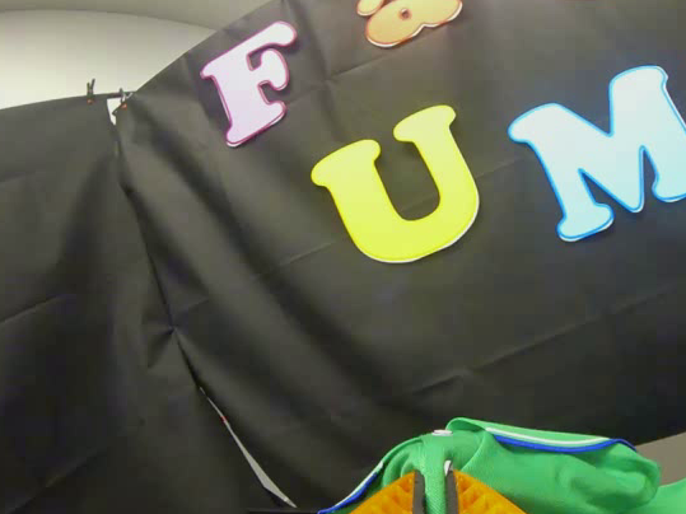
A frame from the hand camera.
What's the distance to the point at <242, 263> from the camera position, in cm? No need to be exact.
I'd estimate 90 centimeters.
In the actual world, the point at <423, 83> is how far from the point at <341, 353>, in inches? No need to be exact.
~26 inches
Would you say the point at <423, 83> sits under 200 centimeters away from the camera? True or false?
True
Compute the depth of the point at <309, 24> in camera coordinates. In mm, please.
Maybe 881 millimeters.
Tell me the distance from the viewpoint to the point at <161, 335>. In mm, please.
It's about 875 millimeters away.
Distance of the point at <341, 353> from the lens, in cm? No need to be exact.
It's 85 centimeters away.
